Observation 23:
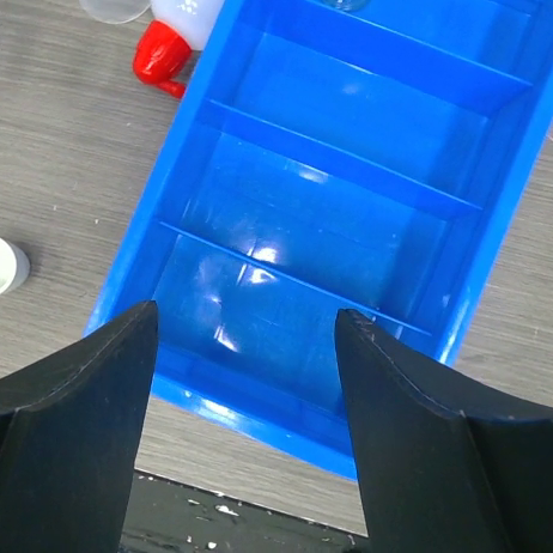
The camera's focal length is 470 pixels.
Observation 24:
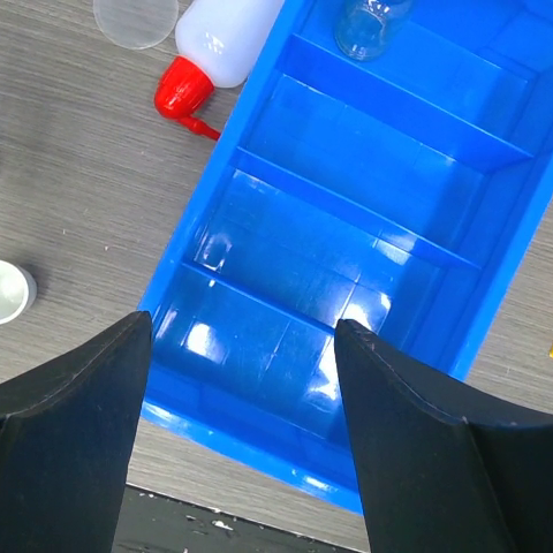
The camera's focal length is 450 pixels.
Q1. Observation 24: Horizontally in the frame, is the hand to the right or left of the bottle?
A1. Left

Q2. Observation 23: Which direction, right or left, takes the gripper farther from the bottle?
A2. Right

